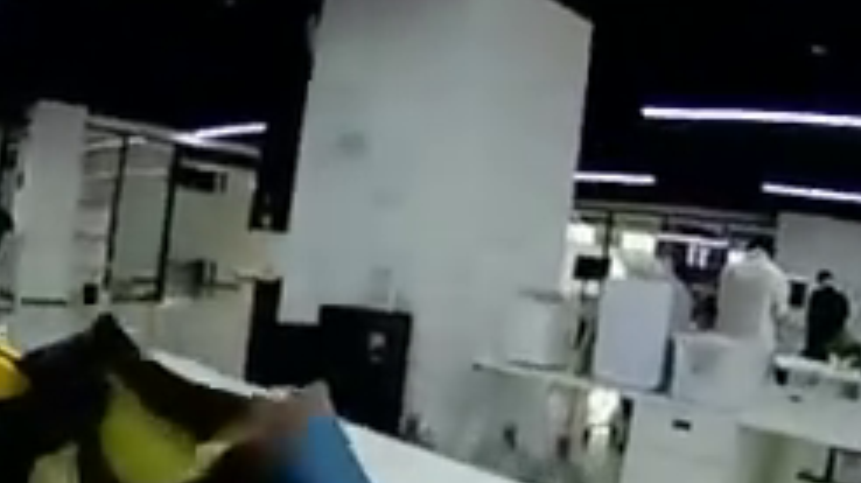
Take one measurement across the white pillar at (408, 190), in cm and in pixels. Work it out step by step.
True size: about 129.8 cm
Edge pixels: (297, 173), (567, 215)
Size in the image = sqrt((567 - 297)^2 + (215 - 173)^2) = 273 px
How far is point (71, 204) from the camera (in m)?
5.438
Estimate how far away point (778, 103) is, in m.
4.501
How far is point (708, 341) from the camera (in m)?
2.356
